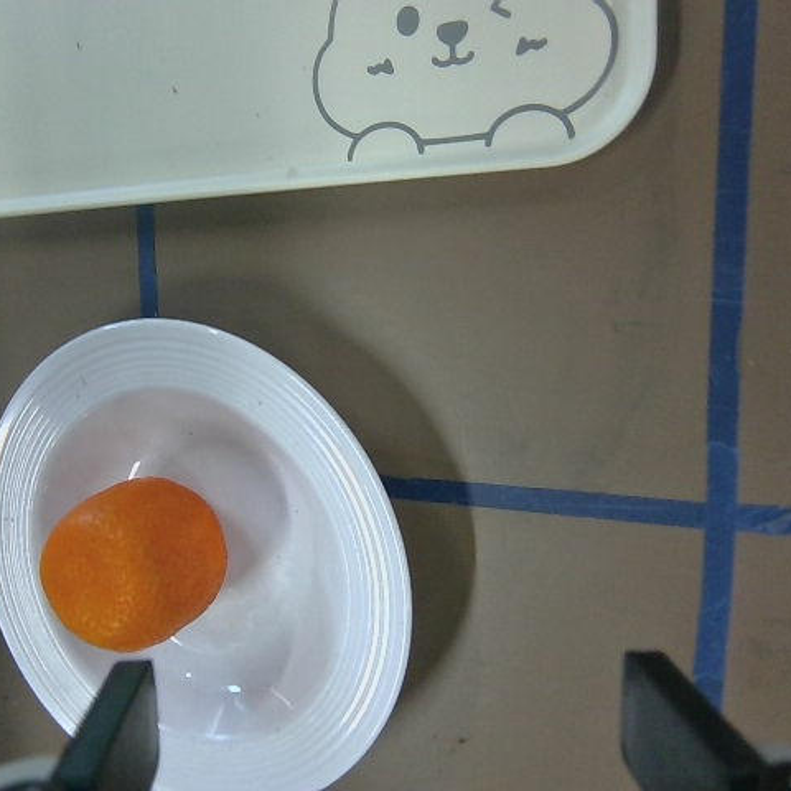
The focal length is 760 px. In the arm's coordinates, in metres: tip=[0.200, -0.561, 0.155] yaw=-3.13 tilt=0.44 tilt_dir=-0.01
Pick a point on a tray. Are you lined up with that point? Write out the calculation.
Tray: pixel (15, 106)
Spot straight below the gripper: (528, 510)
Gap right in the image ~ -0.241 m
Gap up in the image ~ 0.184 m
Image right, in the arm's axes = (cos(yaw), sin(yaw)) = (cos(-3.13), sin(-3.13)) = (-1.000, -0.012)
Image up, in the arm's axes = (-sin(yaw), cos(yaw)) = (0.012, -1.000)
Move = gap right * image right + gap up * image up = -0.241 * (-1.000, -0.012) + 0.184 * (0.012, -1.000) = (0.243, -0.181) m
Goal = tip + move = (0.200, -0.561) + (0.243, -0.181) = (0.443, -0.742) m
Length of the move = sqrt(0.243**2 + (-0.181)**2) = 0.303 m
Lined up (within 0.02 m)? 0.303 >= 0.02, so no
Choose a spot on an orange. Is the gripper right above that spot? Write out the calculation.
Orange: pixel (132, 564)
Spot straight below the gripper: (528, 510)
Gap right in the image ~ -0.143 m
Gap up in the image ~ -0.018 m
Image right, in the arm's axes = (cos(yaw), sin(yaw)) = (cos(-3.13), sin(-3.13)) = (-1.000, -0.012)
Image up, in the arm's axes = (-sin(yaw), cos(yaw)) = (0.012, -1.000)
Move = gap right * image right + gap up * image up = -0.143 * (-1.000, -0.012) + (-0.018) * (0.012, -1.000) = (0.143, 0.020) m
Goal = tip + move = (0.200, -0.561) + (0.143, 0.020) = (0.343, -0.541) m
Length of the move = sqrt(0.143**2 + 0.020**2) = 0.144 m
Lined up (within 0.02 m)? 0.144 >= 0.02, so no
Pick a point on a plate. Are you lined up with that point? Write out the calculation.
Plate: pixel (279, 684)
Spot straight below the gripper: (528, 510)
Gap right in the image ~ -0.110 m
Gap up in the image ~ -0.088 m
Image right, in the arm's axes = (cos(yaw), sin(yaw)) = (cos(-3.13), sin(-3.13)) = (-1.000, -0.012)
Image up, in the arm's axes = (-sin(yaw), cos(yaw)) = (0.012, -1.000)
Move = gap right * image right + gap up * image up = -0.110 * (-1.000, -0.012) + (-0.088) * (0.012, -1.000) = (0.109, 0.089) m
Goal = tip + move = (0.200, -0.561) + (0.109, 0.089) = (0.309, -0.472) m
Length of the move = sqrt(0.109**2 + 0.089**2) = 0.141 m
Lined up (within 0.02 m)? 0.141 >= 0.02, so no
